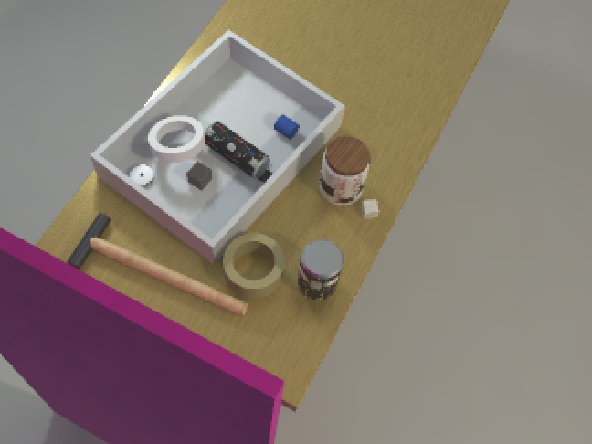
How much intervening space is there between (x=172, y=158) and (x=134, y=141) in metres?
0.117

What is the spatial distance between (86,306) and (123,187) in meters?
0.651

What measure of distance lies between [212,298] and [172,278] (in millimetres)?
82

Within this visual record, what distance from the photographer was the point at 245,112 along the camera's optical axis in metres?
1.576

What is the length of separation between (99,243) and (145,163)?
19.8 cm

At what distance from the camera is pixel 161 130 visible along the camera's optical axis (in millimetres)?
1488

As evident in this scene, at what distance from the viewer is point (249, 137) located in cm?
154.8

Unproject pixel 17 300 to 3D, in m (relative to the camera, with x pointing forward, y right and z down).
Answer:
(0.979, -0.354, 0.099)

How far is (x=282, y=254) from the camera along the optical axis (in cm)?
138.6

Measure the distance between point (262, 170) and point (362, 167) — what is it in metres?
0.212

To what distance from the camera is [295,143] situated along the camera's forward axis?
1.549 metres

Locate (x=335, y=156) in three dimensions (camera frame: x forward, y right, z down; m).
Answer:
(1.396, 0.071, -0.121)

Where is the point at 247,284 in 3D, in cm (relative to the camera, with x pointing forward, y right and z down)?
(135.7, -8.6, 10.9)

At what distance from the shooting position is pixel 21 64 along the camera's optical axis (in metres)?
2.434

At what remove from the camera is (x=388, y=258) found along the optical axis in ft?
7.227

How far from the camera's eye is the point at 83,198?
4.817ft

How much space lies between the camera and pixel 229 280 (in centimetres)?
137.2
